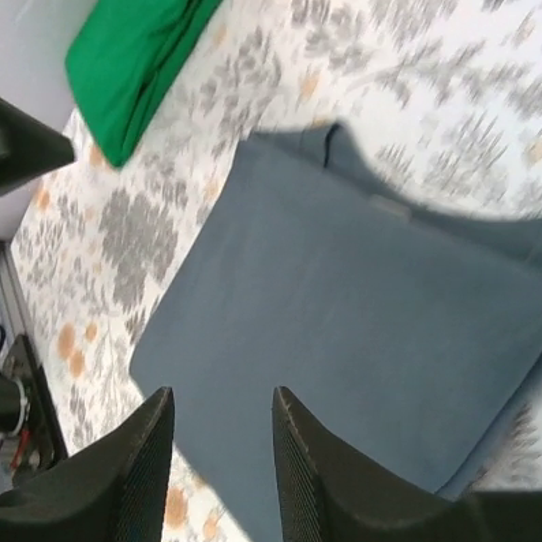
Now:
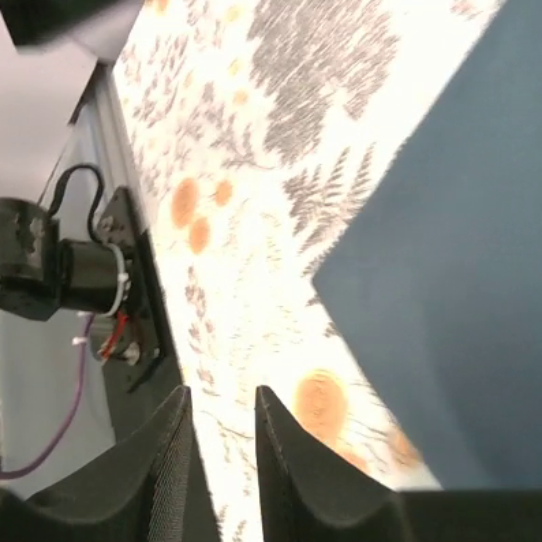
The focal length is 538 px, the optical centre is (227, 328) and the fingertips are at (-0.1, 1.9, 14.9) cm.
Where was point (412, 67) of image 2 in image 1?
[183, 252]
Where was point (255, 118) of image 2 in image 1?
[107, 281]
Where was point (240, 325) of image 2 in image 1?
[106, 422]
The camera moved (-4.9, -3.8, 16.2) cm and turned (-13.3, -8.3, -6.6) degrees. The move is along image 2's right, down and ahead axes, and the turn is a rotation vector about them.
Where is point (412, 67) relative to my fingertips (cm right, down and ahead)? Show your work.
Match in image 1: (183, 252)
Lens distortion: small
Corrected for the turn = (183, 252) rotated by (13.3, 8.3, 6.6) degrees = (278, 118)
Disparity in x = 278 - 412 = -134 px
Pixels from centre = 278 - 227 = 51 px
Depth = (focal length * move right - pixels from centre * move ahead) / disparity = (538 * (-4.9) - 51 * 16.2) / (-134) = (-2636.2 - 826.2) / (-134) = -3462.4 / (-134) = 25.8 cm
Right of the camera ~ 9.1 cm
Down from the camera ~ -12.7 cm
Offset = (right, down, depth) - fingertips = (9.1, -12.7, 25.8) - (-0.1, 1.9, 14.9) = (9.2, -14.6, 10.9) cm
If I closed now, would that point be between the fingertips? no
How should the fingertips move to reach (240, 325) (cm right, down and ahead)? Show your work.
Match in image 1: (106, 422)
Lens distortion: small
Corrected for the turn = (106, 422) rotated by (13.3, 8.3, 6.6) degrees = (184, 286)
Disparity in x = 184 - 240 = -56 px
Pixels from centre = 184 - 227 = -43 px
Depth = (focal length * move right - pixels from centre * move ahead) / disparity = (538 * (-4.9) - (-43) * 16.2) / (-56) = (-2636.2 - (-696.6)) / (-56) = -1939.6 / (-56) = 34.6 cm
Right of the camera = (x - centre x) * depth / focal length = (240 - 227) * 34.6 / 538 = 0.8 cm
Down from the camera = (y - centre y) * depth / focal length = (325 - 328) * 34.6 / 538 = -0.2 cm
Offset = (right, down, depth) - fingertips = (0.8, -0.2, 34.6) - (-0.1, 1.9, 14.9) = (0.9, -2.1, 19.7) cm
If I closed now, would that point be between the fingertips? no
